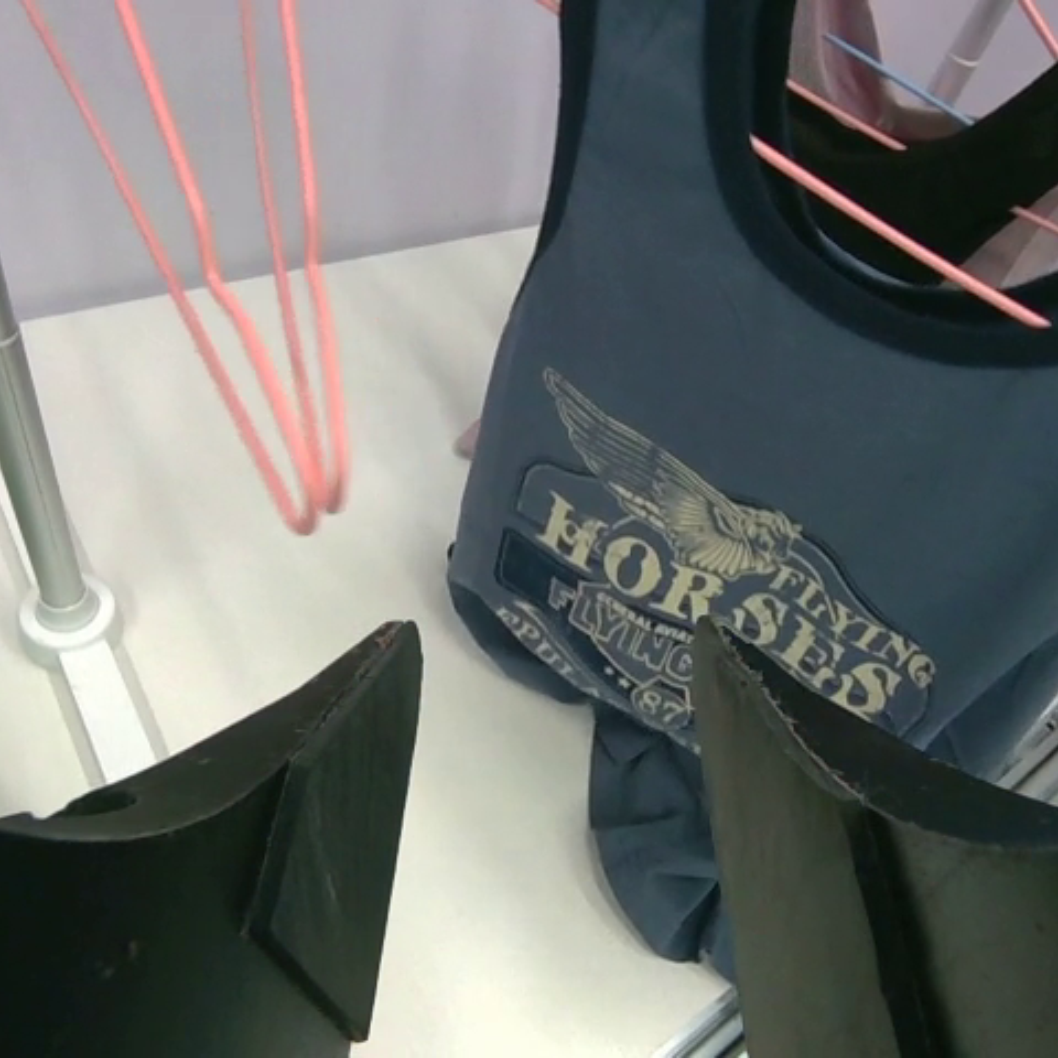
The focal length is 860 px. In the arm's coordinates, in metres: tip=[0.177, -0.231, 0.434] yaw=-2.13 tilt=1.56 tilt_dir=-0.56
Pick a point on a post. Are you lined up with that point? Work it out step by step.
Post: at (16, 439)
Going straight down, the gripper lands at: (354, 1041)
Error right in the picture ≈ -0.209 m
Error up in the picture ≈ 0.209 m
Picture right, in the arm's axes = (cos(yaw), sin(yaw)) = (cos(-2.13), sin(-2.13)) = (-0.531, -0.848)
Picture up, in the arm's axes = (-sin(yaw), cos(yaw)) = (0.848, -0.531)
Move = error right × picture right + error up × picture up = -0.209 × (-0.531, -0.848) + 0.209 × (0.848, -0.531) = (0.288, 0.066) m
Goal = tip + move = (0.177, -0.231) + (0.288, 0.066) = (0.465, -0.165) m
Length of the move = √(0.288² + 0.066²) = 0.295 m
Lined up (within 0.02 m)? 0.295 ≥ 0.02, so no
